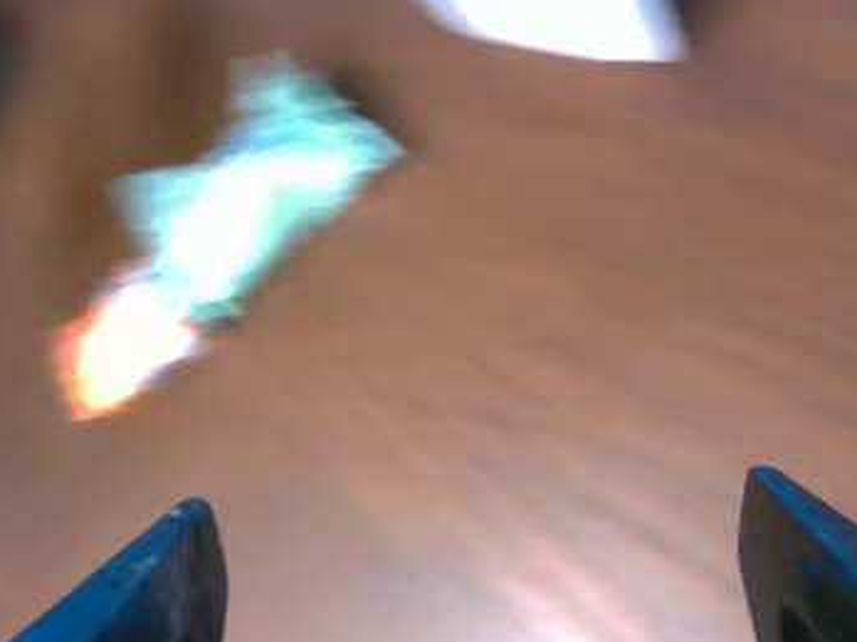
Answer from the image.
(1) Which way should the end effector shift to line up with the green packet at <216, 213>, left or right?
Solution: The green packet at <216, 213>? left.
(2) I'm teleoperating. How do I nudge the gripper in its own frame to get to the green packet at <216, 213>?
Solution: It's 109 mm left, 56 mm down and 259 mm forward.
